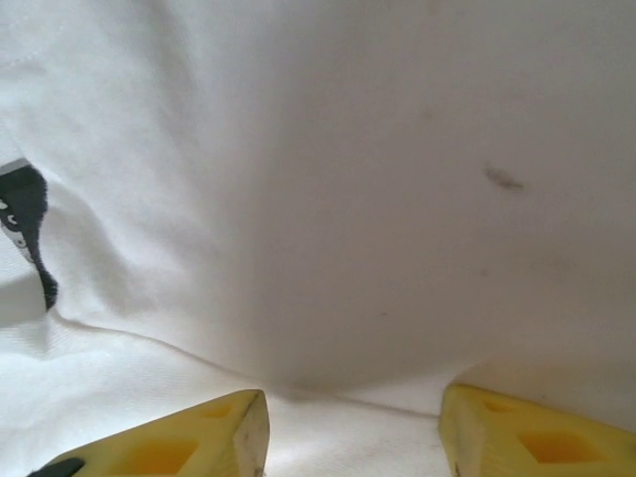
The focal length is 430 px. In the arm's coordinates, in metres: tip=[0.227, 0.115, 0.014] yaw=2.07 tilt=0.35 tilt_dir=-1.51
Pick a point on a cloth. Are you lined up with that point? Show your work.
Cloth: at (366, 194)
Spot straight below the gripper: (366, 393)
Gap right in the image ≈ 0.001 m
Gap up in the image ≈ 0.046 m
Image right, in the arm's axes = (cos(yaw), sin(yaw)) = (cos(2.07), sin(2.07)) = (-0.479, 0.878)
Image up, in the arm's axes = (-sin(yaw), cos(yaw)) = (-0.878, -0.479)
Move = gap right · image right + gap up · image up = 0.001 · (-0.479, 0.878) + 0.046 · (-0.878, -0.479) = (-0.041, -0.021) m
New position = tip + move = (0.227, 0.115) + (-0.041, -0.021) = (0.186, 0.094) m
Distance to move = √((-0.041)² + (-0.021)²) = 0.046 m
Lined up (within 0.02 m)? 0.046 ≥ 0.02, so no
